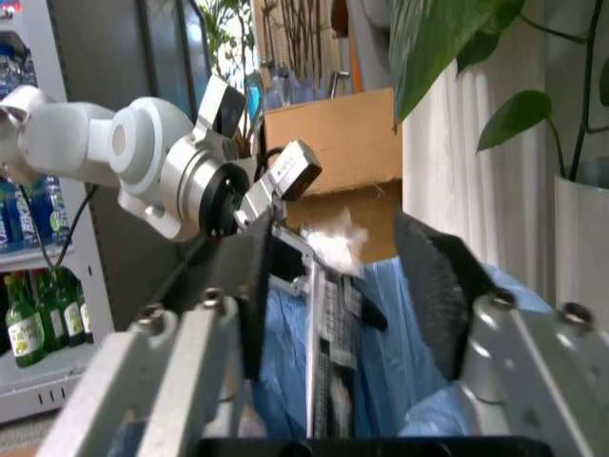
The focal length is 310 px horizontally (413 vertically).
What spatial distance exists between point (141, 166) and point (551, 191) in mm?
657

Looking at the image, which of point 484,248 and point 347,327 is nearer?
point 347,327

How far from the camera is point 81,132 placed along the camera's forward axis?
376 millimetres

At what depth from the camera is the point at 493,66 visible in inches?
19.20

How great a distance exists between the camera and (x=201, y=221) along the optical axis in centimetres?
33.2

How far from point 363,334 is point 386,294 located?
3.5cm

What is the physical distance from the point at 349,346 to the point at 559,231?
1.756 feet

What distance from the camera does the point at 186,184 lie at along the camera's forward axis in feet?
1.07

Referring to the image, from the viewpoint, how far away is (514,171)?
0.52 metres

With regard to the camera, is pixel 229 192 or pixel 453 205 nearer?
pixel 229 192

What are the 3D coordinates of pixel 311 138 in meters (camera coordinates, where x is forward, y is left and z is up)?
(0.707, -0.020, 0.158)

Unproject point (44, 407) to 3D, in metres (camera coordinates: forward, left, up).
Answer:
(0.858, 0.734, -0.377)

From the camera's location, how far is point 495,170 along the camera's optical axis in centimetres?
50.9

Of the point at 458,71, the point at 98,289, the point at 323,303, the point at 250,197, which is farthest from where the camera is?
the point at 98,289

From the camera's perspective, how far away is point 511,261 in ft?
1.76

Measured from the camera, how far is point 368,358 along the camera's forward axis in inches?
11.01

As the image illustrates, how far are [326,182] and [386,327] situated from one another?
0.44 meters

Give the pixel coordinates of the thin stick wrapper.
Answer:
(328, 324)
